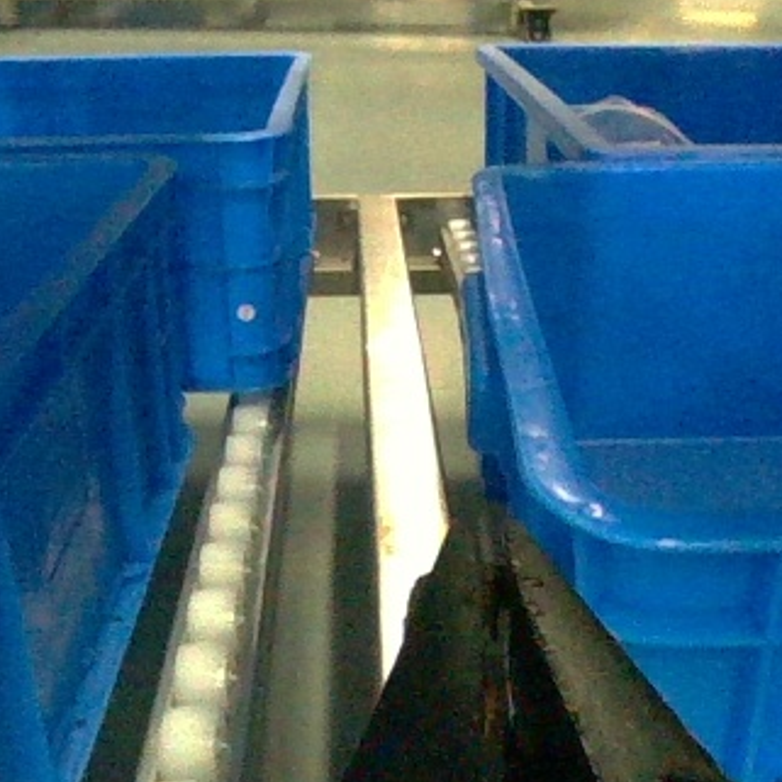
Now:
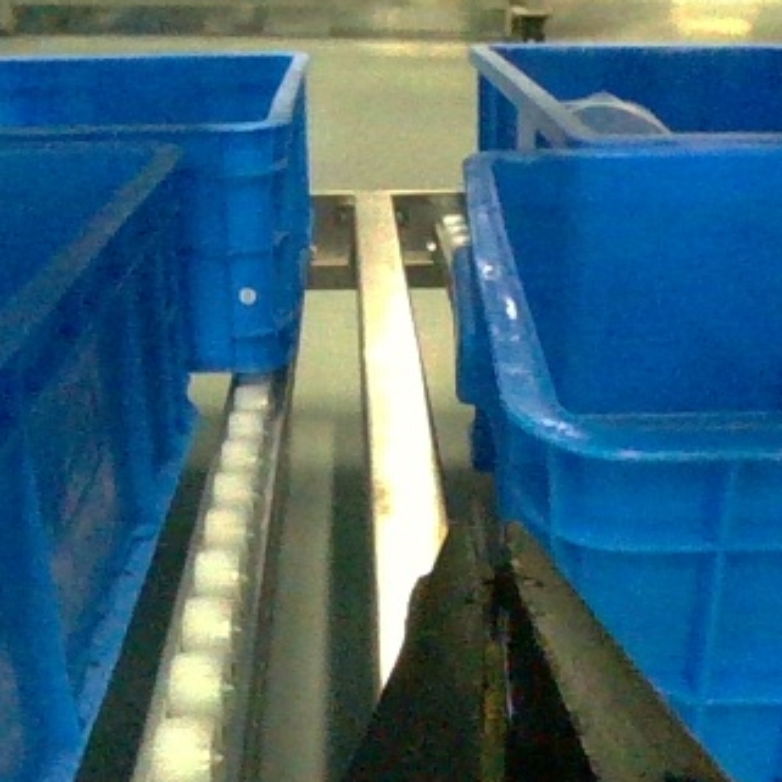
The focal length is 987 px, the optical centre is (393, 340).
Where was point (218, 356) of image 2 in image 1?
[214, 376]
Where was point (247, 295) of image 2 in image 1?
[245, 312]
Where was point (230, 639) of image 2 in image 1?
[225, 690]
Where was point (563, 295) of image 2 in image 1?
[578, 316]
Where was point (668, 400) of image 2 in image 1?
[687, 424]
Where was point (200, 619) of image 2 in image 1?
[194, 668]
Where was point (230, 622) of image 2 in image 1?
[225, 670]
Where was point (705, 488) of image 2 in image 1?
[751, 574]
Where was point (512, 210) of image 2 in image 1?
[526, 229]
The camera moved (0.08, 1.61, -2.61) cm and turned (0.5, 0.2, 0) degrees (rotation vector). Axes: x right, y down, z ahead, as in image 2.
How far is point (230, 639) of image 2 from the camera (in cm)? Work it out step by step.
In image 1: (225, 690)
Lens distortion: small
Without the rotation = (225, 690) rotated by (-0.5, -0.2, 0) degrees = (221, 700)
Disparity in y = 700 - 639 = 61 px
Pixels from centre = 700 - 340 = 360 px
Depth = (focal length * move down - pixels from centre * move ahead) / disparity = (987 * 1.61 - 360 * (-2.61)) / 61 = (1589.07 - (-939.6)) / 61 = 2528.67 / 61 = 41.5 cm
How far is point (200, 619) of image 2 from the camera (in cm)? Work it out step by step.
In image 1: (194, 668)
Lens distortion: small
Without the rotation = (194, 668) rotated by (-0.5, -0.2, 0) degrees = (190, 678)
Disparity in y = 678 - 619 = 59 px
Pixels from centre = 678 - 340 = 338 px
Depth = (focal length * move down - pixels from centre * move ahead) / disparity = (987 * 1.61 - 338 * (-2.61)) / 59 = (1589.07 - (-882.18)) / 59 = 2471.25 / 59 = 41.9 cm
